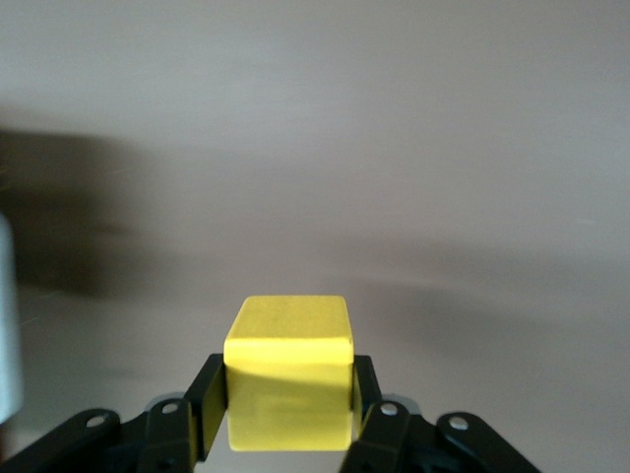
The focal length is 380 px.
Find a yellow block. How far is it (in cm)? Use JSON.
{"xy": [287, 350], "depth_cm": 14.4}
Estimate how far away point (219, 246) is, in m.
0.388
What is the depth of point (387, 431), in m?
0.105
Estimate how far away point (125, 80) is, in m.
0.363
